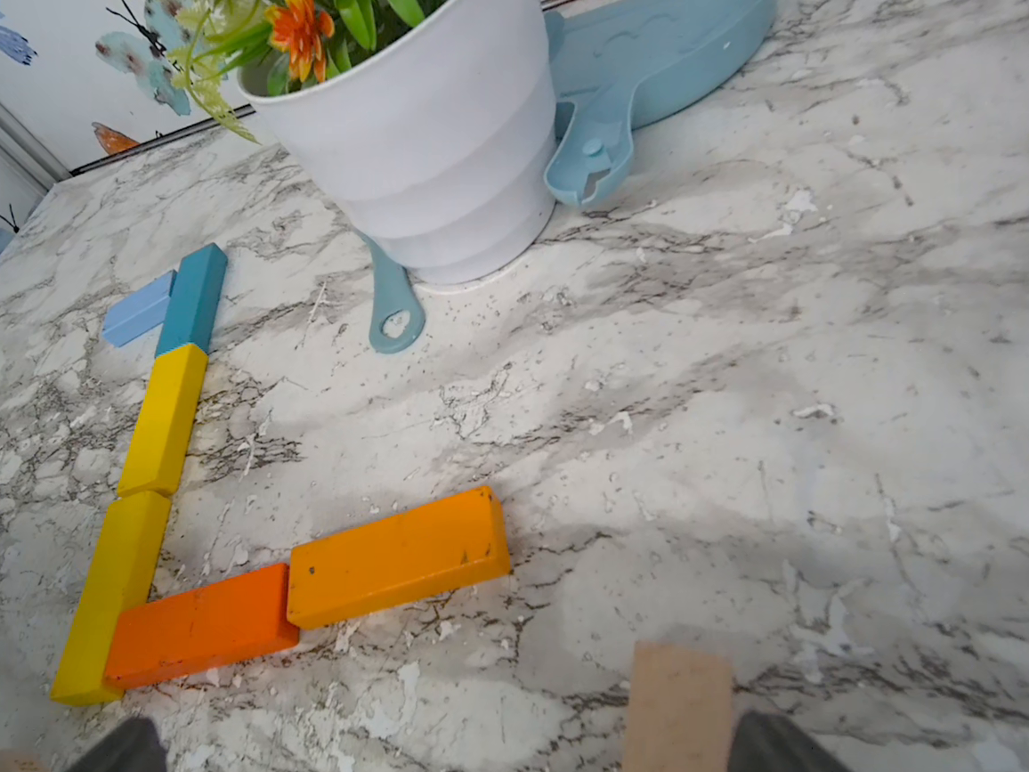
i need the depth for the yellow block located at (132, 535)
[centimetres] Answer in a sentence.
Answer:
Relative to the camera, the yellow block located at (132, 535) sits at a depth of 29.2 centimetres.
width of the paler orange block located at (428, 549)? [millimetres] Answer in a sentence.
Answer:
In reality, the paler orange block located at (428, 549) is 30 millimetres wide.
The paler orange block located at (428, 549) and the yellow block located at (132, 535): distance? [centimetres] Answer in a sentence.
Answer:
The Euclidean distance from the paler orange block located at (428, 549) to the yellow block located at (132, 535) measures 16.5 centimetres.
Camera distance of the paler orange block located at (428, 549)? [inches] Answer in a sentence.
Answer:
Along the camera's viewing axis, the paler orange block located at (428, 549) is 8.5 inches out.
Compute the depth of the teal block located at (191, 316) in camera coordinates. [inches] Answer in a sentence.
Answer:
From the viewpoint of this photo, the teal block located at (191, 316) is 14.7 inches away.
